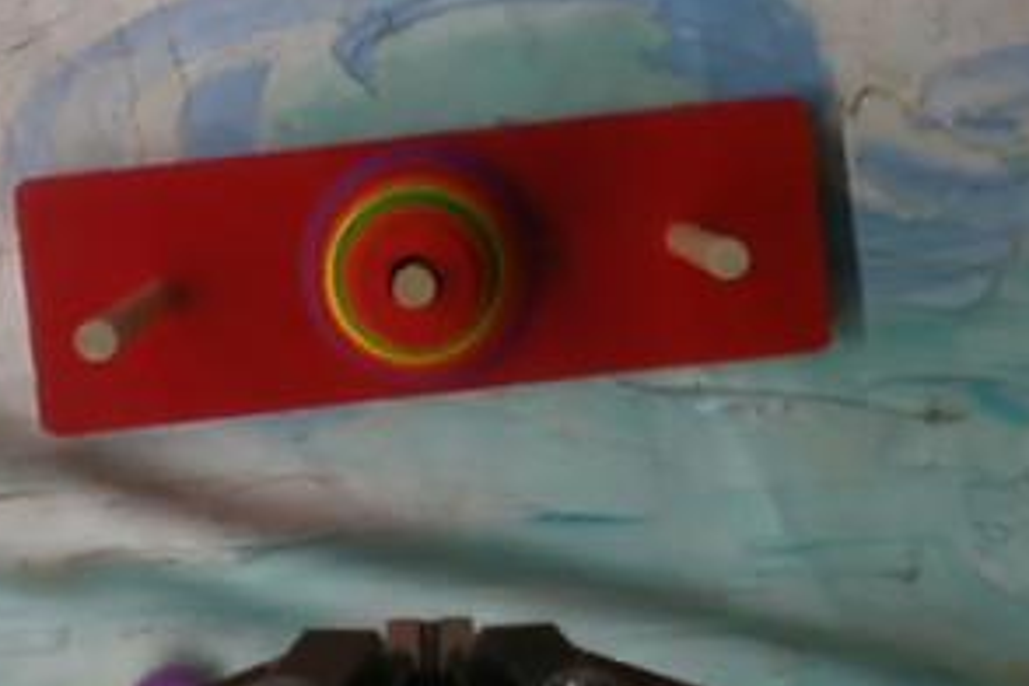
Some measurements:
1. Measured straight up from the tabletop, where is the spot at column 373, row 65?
0.0 inches.
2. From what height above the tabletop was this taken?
14.4 inches.
